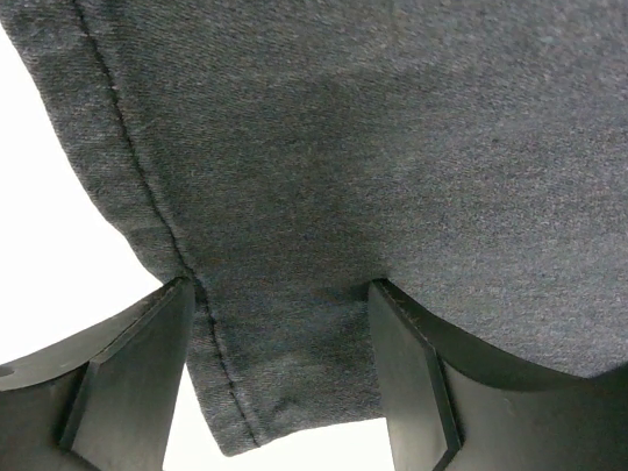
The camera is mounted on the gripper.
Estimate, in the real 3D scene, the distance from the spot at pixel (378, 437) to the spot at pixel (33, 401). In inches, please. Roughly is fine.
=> Somewhere around 8 in.
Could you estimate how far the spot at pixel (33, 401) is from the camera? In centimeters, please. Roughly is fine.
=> Roughly 6 cm from the viewpoint.
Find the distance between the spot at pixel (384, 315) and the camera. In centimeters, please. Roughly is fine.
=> Estimated at 13 cm.
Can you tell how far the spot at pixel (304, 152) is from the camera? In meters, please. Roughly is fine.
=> 0.12 m, roughly.
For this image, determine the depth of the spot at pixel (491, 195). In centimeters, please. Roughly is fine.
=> It's roughly 13 cm from the lens.
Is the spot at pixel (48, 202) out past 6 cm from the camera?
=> yes
